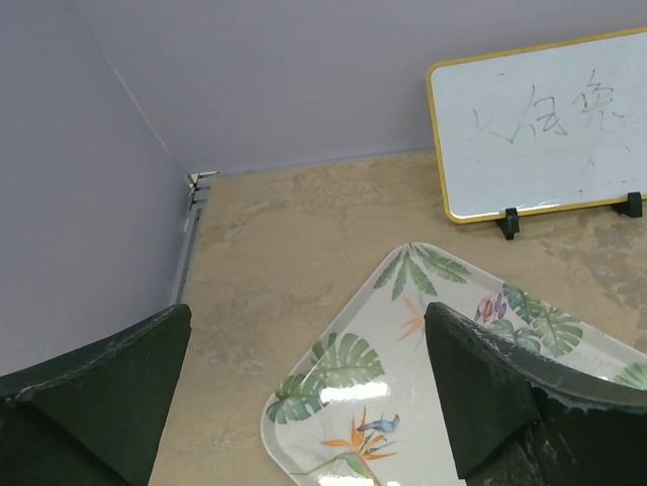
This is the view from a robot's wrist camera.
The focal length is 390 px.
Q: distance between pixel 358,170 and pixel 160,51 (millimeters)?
323 mm
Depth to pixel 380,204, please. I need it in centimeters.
57.8 cm
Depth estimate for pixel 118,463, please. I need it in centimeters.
9.6 cm
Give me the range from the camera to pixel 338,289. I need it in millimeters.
510 mm
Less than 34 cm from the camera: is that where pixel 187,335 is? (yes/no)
Yes
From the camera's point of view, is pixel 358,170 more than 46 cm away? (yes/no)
Yes
